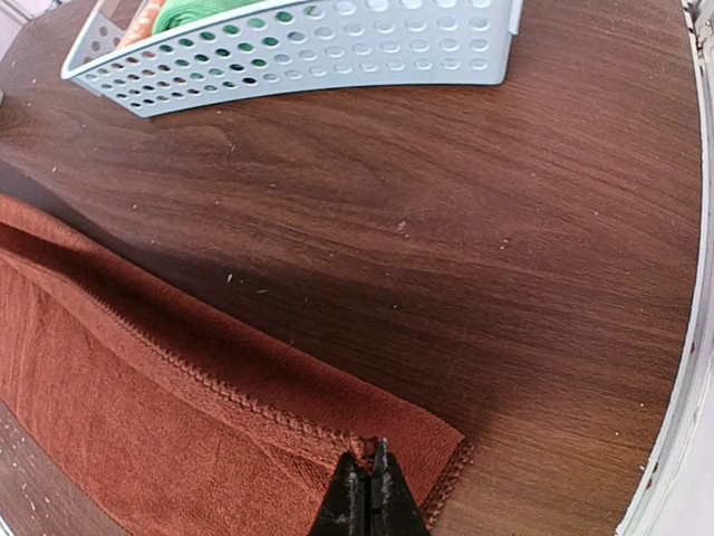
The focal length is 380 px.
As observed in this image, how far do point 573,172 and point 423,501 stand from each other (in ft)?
0.59

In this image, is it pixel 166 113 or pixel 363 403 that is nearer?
pixel 363 403

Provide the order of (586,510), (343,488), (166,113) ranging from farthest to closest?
(166,113), (586,510), (343,488)

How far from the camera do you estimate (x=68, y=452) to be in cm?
21.1

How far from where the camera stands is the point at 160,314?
7.93 inches

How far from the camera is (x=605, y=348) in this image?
15.3 centimetres

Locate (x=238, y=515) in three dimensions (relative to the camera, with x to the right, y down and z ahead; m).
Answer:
(-0.070, 0.141, 0.174)

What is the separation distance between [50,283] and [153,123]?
153mm

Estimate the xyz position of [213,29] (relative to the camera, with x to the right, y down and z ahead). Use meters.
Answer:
(-0.074, -0.118, 0.153)

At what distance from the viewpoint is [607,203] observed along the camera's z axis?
6.53 inches

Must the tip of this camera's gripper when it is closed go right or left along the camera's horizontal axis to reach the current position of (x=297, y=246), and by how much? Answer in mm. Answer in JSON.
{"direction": "left", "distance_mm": 36}

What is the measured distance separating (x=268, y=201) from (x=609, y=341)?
196mm

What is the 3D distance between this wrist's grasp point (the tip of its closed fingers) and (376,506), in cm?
2.5

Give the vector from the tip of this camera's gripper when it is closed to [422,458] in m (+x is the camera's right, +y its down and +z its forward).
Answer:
(0.026, 0.035, 0.067)

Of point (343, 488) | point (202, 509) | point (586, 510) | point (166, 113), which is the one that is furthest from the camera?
point (166, 113)

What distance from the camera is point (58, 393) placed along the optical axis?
223 millimetres

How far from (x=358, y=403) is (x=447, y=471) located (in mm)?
54

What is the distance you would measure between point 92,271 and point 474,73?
0.921 ft

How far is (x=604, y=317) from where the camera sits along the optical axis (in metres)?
0.16

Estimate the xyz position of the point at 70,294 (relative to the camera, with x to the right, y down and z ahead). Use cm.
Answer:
(-21.0, 2.0, 21.6)

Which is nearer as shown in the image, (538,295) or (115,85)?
(538,295)

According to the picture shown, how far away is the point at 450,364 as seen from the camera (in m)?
0.17

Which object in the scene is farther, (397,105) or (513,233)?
(397,105)

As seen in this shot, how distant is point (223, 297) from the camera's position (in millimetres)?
204

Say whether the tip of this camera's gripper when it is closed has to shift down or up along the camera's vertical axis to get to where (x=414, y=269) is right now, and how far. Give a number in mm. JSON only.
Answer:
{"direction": "up", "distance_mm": 53}

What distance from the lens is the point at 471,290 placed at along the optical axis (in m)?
0.17

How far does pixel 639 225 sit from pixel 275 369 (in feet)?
0.67
